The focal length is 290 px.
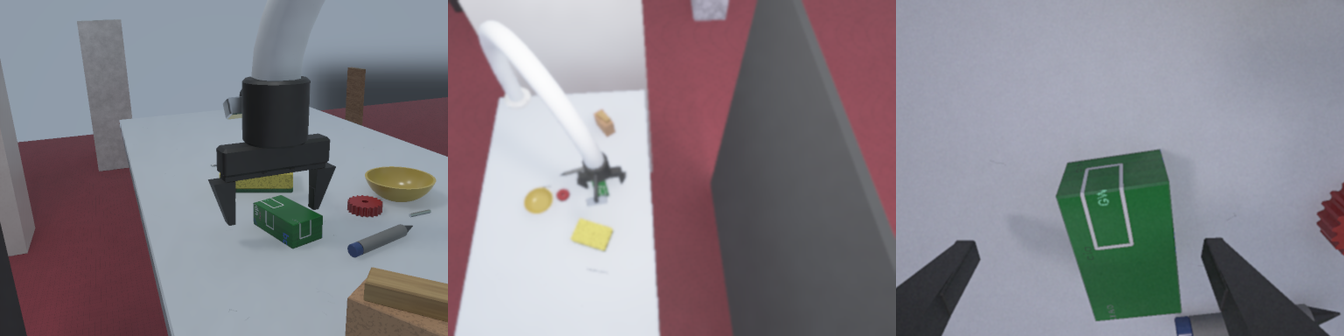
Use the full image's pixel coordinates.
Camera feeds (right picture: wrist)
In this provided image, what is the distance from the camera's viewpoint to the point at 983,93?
0.121 meters

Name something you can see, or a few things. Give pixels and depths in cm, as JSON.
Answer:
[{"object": "box", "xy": [1123, 234], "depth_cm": 11.8}]

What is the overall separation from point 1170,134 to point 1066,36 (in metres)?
0.058

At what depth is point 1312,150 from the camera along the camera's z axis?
5.21 inches

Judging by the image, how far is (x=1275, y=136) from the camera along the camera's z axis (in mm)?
129

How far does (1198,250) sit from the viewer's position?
0.162 m

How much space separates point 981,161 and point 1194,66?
103 millimetres

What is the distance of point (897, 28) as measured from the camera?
10.9 centimetres

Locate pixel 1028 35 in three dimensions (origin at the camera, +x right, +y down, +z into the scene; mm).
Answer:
(-34, -50, 110)

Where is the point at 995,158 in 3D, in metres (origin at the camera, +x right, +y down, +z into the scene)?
(-0.057, -0.004, 0.135)

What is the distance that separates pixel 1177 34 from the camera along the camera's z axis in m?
0.110

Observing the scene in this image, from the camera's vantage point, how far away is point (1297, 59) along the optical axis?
0.114 metres

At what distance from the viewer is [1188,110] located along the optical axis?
4.87 inches
